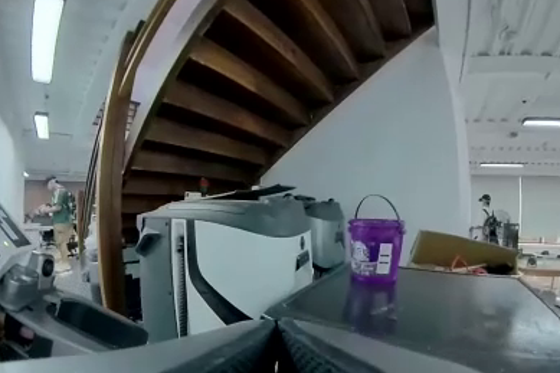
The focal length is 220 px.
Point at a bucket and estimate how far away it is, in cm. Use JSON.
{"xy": [376, 241], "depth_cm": 54.7}
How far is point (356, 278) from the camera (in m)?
0.599
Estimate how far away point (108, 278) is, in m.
1.166
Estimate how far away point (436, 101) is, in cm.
129.6
